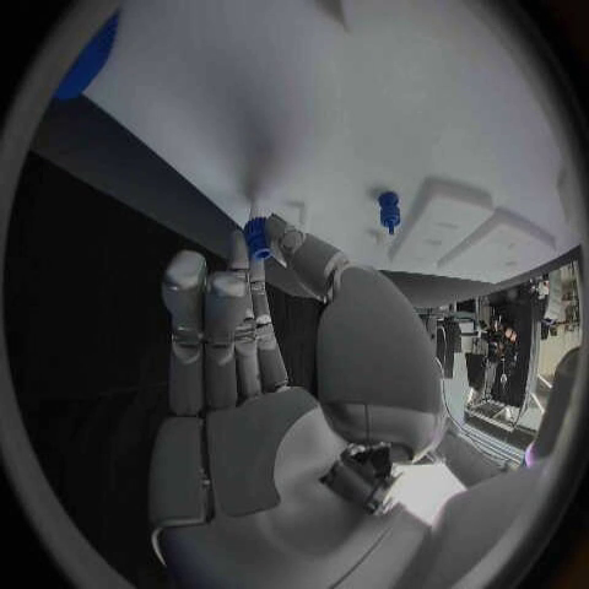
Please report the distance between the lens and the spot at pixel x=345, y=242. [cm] 17.0
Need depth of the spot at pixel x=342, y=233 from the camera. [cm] 15.3
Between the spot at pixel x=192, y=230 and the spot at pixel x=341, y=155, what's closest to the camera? spot at pixel x=341, y=155
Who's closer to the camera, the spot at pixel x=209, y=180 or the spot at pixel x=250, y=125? spot at pixel x=250, y=125
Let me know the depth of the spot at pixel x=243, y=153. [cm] 8.1
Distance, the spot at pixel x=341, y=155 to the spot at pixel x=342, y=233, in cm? 8.4
